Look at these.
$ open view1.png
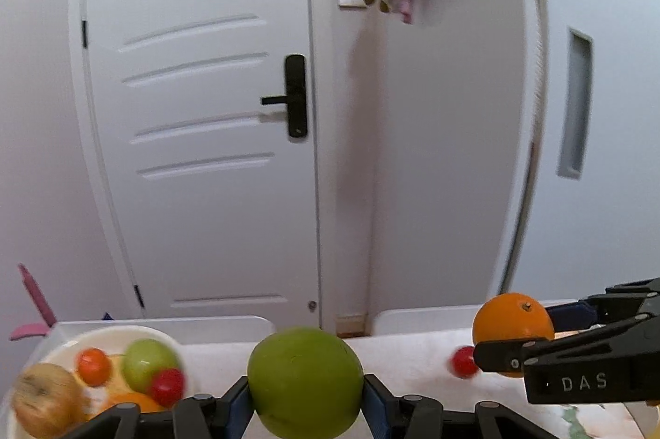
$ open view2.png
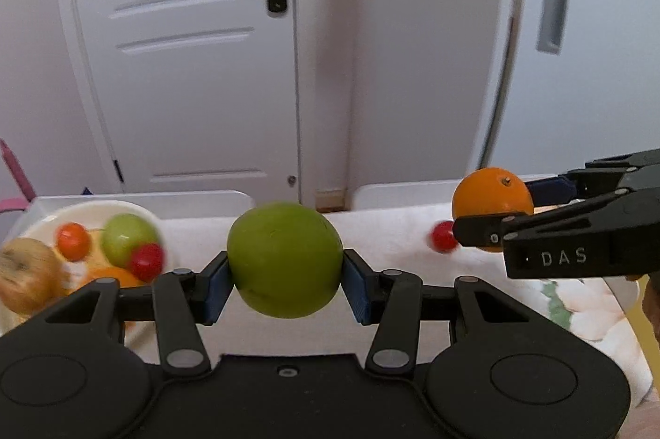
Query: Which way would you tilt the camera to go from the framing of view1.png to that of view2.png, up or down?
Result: down
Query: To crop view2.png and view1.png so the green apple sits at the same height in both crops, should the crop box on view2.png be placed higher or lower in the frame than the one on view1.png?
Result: higher
